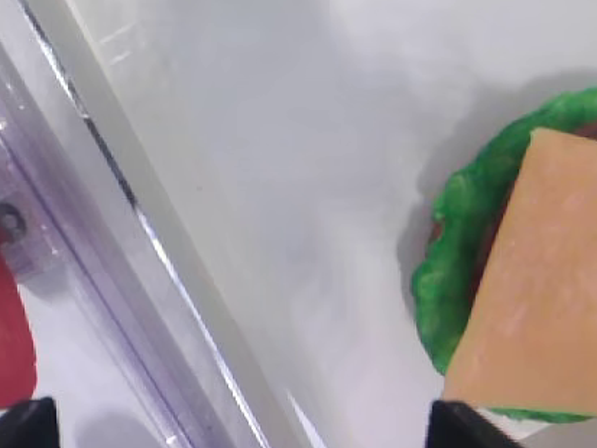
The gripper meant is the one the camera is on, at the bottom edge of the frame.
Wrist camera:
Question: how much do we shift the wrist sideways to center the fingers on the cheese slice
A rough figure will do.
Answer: right by 10 centimetres

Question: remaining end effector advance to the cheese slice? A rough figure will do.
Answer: 9 centimetres

